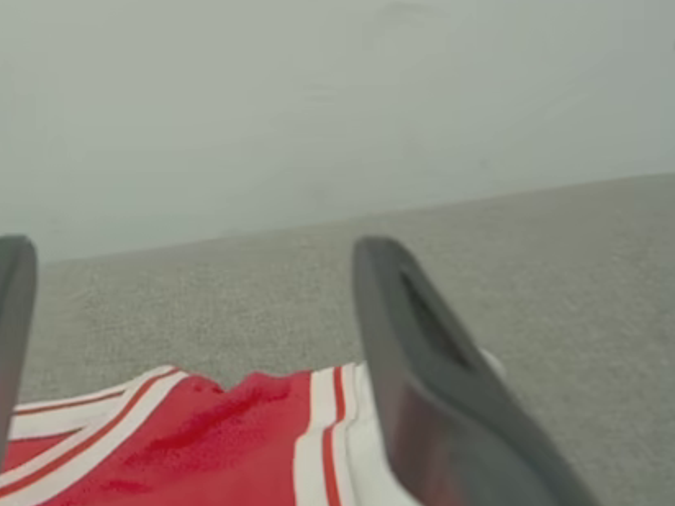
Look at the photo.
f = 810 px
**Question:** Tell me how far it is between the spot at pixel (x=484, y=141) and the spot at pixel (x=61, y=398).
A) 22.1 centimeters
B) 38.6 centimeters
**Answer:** B

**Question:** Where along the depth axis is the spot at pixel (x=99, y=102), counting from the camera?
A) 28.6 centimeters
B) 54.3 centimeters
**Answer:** B

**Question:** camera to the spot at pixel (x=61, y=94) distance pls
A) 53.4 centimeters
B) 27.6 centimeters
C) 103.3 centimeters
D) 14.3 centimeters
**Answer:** A

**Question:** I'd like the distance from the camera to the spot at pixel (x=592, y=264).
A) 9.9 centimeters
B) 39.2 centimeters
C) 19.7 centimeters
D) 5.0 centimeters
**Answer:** B

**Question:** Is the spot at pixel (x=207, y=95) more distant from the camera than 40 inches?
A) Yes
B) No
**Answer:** B

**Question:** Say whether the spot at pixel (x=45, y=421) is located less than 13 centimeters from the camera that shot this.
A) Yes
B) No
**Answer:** B

